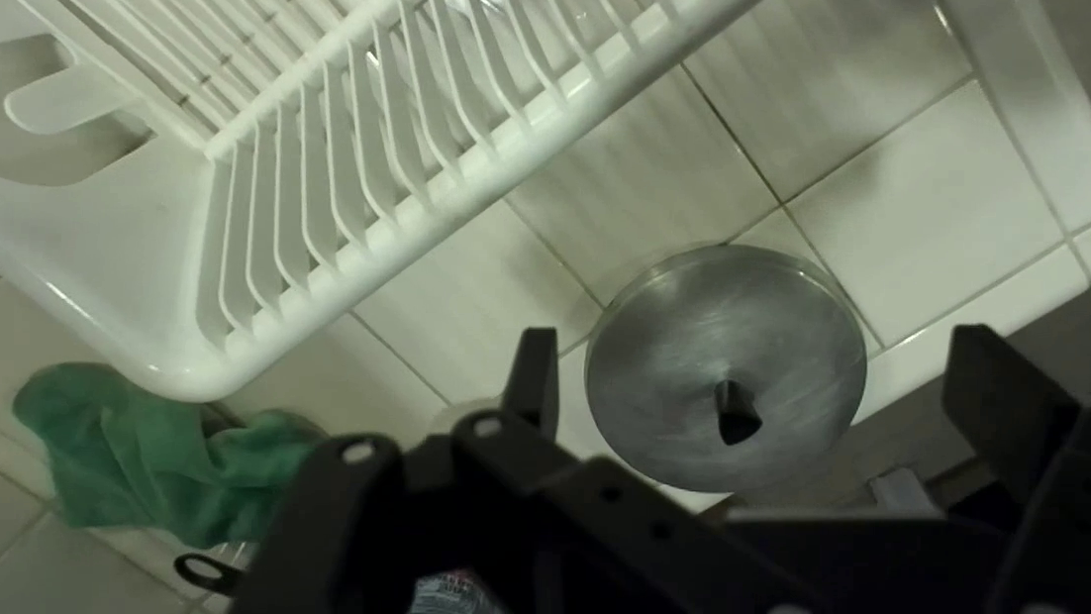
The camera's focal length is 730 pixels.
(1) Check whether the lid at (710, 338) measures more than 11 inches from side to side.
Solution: no
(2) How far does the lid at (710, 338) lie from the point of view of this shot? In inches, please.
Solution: 14.9 inches
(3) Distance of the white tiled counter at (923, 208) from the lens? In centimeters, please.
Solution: 37.5 centimeters
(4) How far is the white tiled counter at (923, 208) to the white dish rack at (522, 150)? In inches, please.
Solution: 9.0 inches
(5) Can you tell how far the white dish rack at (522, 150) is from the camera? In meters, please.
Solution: 0.248 meters
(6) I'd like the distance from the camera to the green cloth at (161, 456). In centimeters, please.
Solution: 40.4 centimeters
